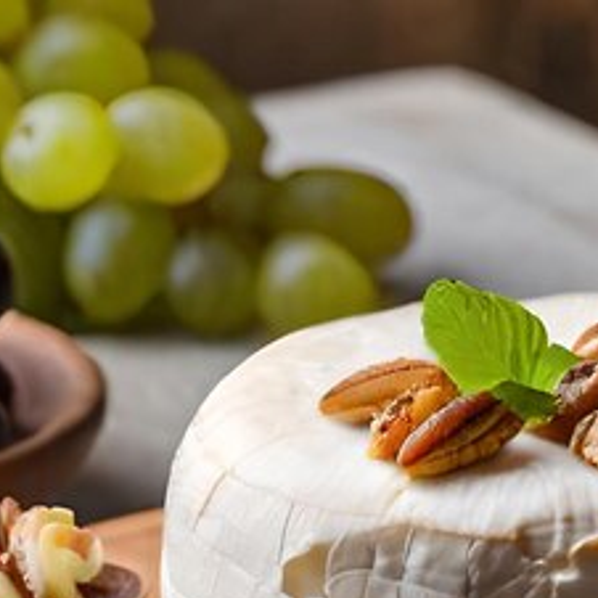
- Estimate how far from the lens the white rind cheese is.
- 23.3 inches
- Depth reading at the mint sprig at (493, 347)?
- 24.6 inches
